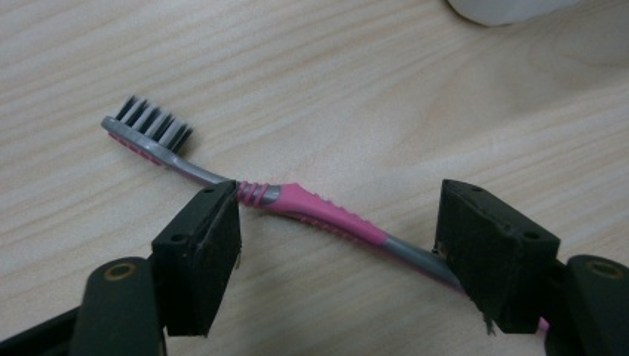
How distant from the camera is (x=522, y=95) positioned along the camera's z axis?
12.7 cm

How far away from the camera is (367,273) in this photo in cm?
10.9

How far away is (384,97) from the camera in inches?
4.94

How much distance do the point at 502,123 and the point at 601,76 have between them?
49 millimetres

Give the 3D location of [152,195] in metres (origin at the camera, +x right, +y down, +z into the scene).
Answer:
(-0.057, 0.006, 0.114)

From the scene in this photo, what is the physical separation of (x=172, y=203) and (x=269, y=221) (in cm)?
3.5

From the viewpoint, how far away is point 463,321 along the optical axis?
0.349 ft

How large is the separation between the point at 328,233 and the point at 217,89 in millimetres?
70

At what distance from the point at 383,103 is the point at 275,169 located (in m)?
0.05

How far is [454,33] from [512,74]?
1.14 inches

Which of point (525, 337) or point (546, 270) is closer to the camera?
point (546, 270)

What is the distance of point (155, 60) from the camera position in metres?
0.13

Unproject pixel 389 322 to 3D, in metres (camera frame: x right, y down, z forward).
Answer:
(0.025, 0.048, 0.106)

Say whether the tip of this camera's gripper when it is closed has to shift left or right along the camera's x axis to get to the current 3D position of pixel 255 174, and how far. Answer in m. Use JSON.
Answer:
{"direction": "left", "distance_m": 0.031}

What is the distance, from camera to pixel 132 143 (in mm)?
109

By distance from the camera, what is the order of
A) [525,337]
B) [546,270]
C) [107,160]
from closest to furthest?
1. [546,270]
2. [525,337]
3. [107,160]

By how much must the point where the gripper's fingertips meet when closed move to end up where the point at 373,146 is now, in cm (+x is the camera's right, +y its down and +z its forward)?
(1.2, -1.8, 0.8)

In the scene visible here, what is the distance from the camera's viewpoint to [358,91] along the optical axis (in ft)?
0.41

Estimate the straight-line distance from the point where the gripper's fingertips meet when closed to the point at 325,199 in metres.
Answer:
0.007

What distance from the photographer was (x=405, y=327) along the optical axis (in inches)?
4.16

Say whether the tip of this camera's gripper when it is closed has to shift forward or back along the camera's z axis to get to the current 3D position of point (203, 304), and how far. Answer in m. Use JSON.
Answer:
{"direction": "back", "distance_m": 0.046}

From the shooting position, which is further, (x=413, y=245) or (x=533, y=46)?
(x=533, y=46)

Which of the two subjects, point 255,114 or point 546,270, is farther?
point 255,114

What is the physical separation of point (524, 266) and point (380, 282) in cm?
5.3

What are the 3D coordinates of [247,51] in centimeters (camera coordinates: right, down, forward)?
(-2.7, -5.1, 12.9)

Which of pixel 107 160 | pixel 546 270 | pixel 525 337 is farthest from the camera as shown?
pixel 107 160

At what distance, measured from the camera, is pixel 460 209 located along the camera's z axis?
0.268ft
